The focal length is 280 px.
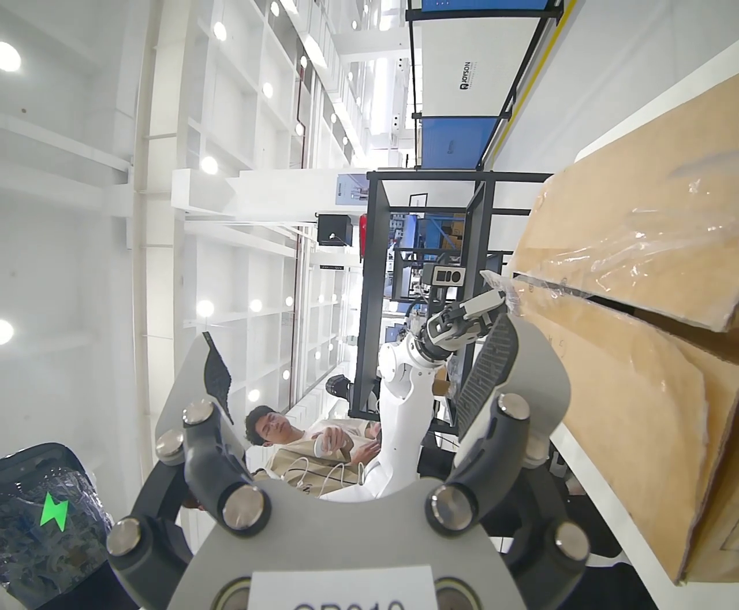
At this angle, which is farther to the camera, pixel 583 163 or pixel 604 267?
pixel 583 163

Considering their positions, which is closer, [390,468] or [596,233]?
[596,233]

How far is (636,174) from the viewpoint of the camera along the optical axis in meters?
0.160

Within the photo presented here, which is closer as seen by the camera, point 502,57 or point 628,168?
point 628,168

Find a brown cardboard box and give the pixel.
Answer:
(636, 358)

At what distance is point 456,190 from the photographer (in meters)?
4.062

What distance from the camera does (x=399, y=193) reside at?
13.612ft

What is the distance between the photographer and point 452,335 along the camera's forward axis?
406 millimetres

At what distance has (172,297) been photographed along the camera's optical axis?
2.712 m

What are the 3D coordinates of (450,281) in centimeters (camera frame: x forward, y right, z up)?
(46.3, 15.6, 4.6)

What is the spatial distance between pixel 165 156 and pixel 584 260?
3.619 m

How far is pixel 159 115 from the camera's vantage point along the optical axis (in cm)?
267.9

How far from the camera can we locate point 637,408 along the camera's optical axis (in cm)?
15.0

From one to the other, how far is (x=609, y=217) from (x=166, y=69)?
13.528ft

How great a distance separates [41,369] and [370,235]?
2732mm

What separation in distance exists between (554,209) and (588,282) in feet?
0.417

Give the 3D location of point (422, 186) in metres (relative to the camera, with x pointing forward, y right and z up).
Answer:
(4.136, 0.997, 1.844)

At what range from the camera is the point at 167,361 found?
2641 millimetres
